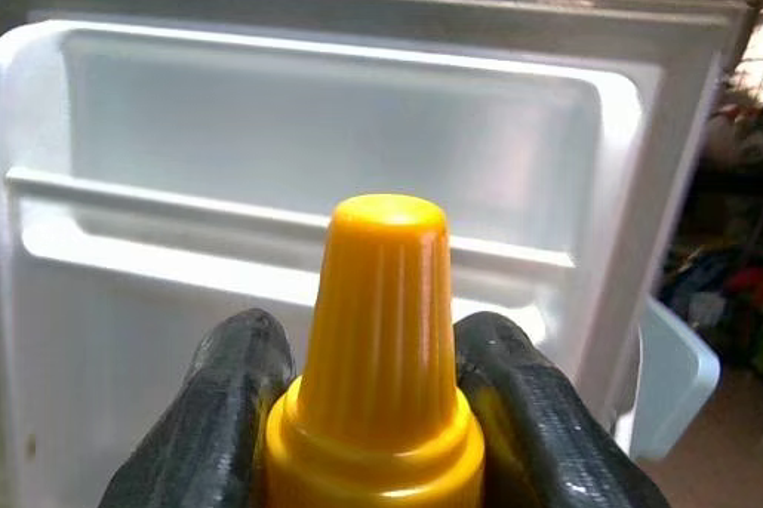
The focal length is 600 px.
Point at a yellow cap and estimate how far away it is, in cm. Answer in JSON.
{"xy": [374, 464], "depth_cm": 6.6}
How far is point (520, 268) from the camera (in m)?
0.314
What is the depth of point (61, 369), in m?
0.426
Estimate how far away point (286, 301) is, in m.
0.347
